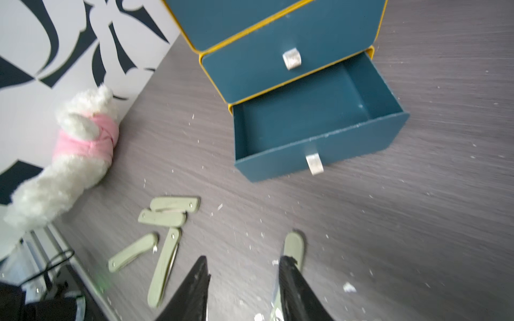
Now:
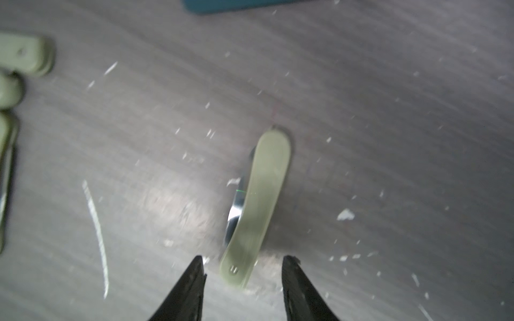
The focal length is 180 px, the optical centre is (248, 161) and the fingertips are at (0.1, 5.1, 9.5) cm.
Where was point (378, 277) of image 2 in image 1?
out of view
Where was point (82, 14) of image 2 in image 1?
[212, 187]
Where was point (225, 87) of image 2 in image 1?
[268, 211]
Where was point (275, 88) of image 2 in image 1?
[293, 210]
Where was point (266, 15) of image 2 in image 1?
[285, 178]
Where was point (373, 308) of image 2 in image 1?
out of view
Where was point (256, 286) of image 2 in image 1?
out of view
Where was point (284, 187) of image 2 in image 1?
[303, 265]
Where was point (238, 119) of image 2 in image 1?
[275, 227]
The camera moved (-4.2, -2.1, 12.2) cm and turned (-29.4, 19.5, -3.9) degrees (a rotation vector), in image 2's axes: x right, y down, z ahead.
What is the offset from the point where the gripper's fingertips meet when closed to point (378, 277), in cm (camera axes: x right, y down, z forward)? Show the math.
Match in image 1: out of view, so can't triangulate
Depth ≈ 12.2 cm
Right of the camera ≈ 8.9 cm
Down from the camera ≈ 7.3 cm
From the fingertips = (right, down, depth) − fingertips = (8.9, 7.3, 12.2) − (0.1, 5.1, 9.5) = (8.8, 2.2, 2.7) cm
Would closing now pinch that exact spot? no
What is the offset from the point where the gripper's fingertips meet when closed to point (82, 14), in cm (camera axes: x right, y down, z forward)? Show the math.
Match in image 1: (212, 187)
Lens distortion: small, but non-square pixels can throw off triangulation
Depth ≈ 11.9 cm
Right of the camera ≈ -11.0 cm
Down from the camera ≈ -9.1 cm
From the fingertips = (right, down, depth) − fingertips = (-11.0, -9.1, 11.9) − (0.1, 5.1, 9.5) = (-11.1, -14.2, 2.4) cm
Would closing now pinch that exact spot? no
